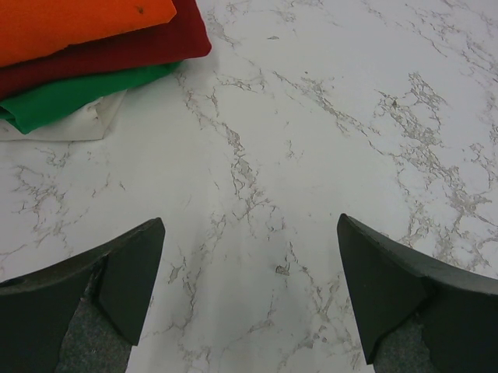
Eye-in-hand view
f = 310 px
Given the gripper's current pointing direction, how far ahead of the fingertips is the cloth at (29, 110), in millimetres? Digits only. 93
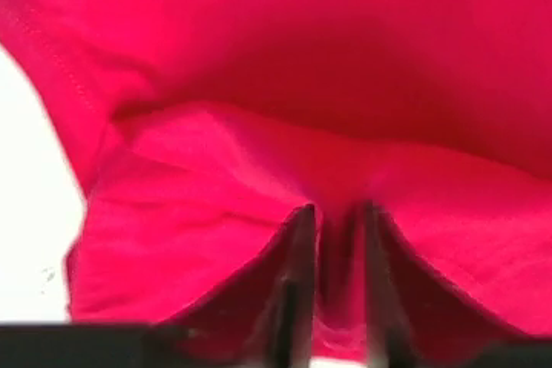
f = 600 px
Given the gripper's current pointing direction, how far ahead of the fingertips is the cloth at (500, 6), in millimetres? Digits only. 82
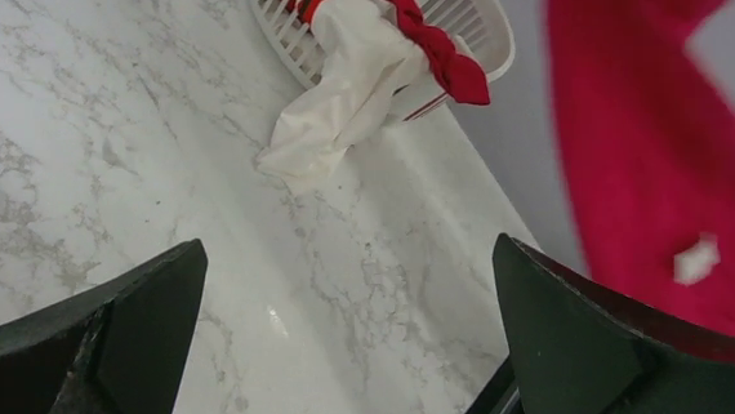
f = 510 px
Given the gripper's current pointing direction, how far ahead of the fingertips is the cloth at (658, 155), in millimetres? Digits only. 157
